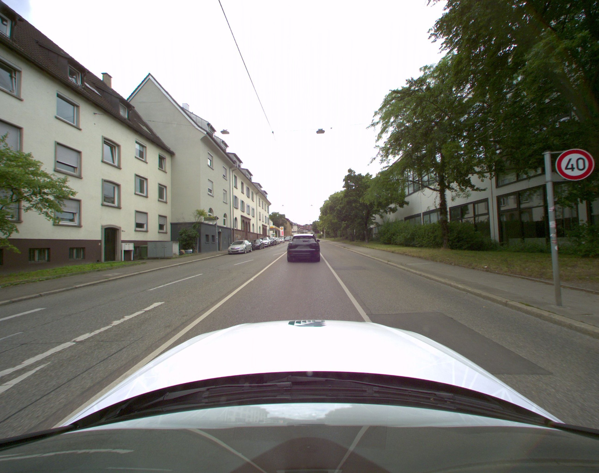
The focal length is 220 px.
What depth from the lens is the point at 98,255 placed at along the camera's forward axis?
1455 centimetres

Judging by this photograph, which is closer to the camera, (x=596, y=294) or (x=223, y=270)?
(x=596, y=294)

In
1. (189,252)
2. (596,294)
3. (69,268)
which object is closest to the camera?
(596,294)

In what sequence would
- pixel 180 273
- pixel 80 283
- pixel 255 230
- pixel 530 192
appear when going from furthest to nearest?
pixel 255 230, pixel 530 192, pixel 180 273, pixel 80 283

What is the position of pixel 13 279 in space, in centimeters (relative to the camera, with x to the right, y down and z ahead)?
(-1107, 166, 856)

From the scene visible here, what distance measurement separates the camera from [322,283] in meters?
7.19

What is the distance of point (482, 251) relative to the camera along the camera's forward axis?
41.2 feet

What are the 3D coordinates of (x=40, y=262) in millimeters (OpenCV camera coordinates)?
(-13473, 1359, 11473)

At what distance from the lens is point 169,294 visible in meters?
6.26

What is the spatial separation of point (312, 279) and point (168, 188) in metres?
20.7

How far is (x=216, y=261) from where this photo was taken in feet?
52.6

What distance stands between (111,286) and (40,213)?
7808 millimetres

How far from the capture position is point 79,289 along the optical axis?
7.84 metres

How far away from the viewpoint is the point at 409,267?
963 centimetres

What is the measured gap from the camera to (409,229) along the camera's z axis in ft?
69.6

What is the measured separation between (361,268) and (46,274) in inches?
545

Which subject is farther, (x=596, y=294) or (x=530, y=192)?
(x=530, y=192)

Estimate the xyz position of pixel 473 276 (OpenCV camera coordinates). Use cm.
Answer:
(534, 129, 706)

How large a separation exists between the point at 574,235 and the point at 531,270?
11.4ft

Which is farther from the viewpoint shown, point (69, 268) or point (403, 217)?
point (403, 217)

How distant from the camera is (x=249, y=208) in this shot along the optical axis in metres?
41.2

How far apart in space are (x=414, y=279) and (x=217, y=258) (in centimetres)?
1528

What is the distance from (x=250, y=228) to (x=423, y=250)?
32628 mm
